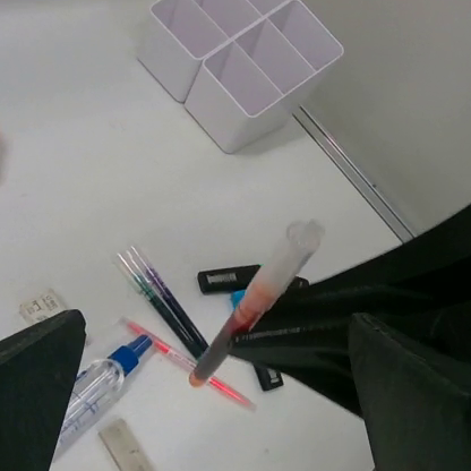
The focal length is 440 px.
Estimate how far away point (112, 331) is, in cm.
40.3
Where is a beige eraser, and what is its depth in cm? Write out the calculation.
Position in the image: (128, 454)
Endpoints: (115, 462), (141, 446)
Span in pixels = √((141 - 115)² + (462 - 446)²) = 31 px
Real span ≈ 2.3 cm
Distance = focal length × real span / span in pixels = 440 × 2.3 / 31 = 32.6 cm
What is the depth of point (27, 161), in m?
0.45
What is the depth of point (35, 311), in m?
0.37
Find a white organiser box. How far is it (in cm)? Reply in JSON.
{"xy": [241, 71], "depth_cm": 54.6}
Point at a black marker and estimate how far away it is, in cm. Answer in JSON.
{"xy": [233, 277], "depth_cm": 46.9}
